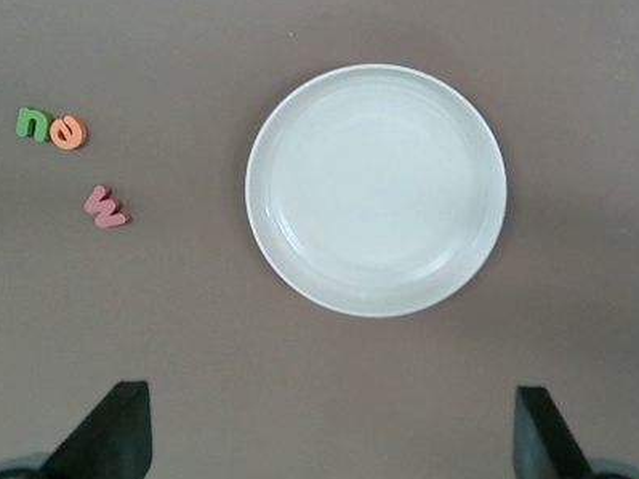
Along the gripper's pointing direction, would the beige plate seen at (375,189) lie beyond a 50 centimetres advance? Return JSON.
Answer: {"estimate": false}
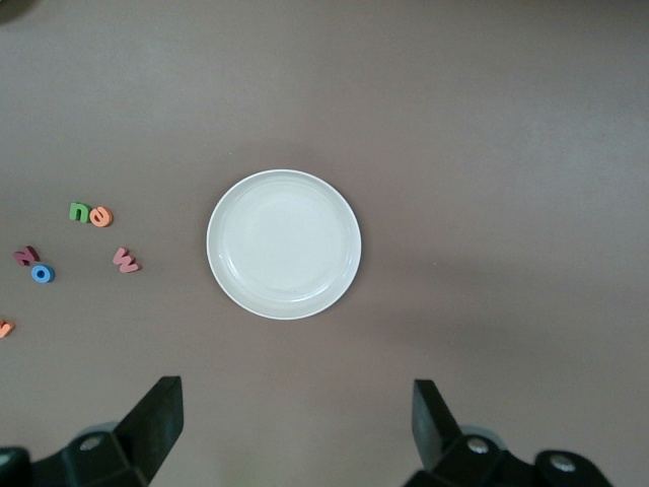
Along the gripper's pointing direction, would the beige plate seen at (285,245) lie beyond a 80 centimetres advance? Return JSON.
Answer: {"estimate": false}
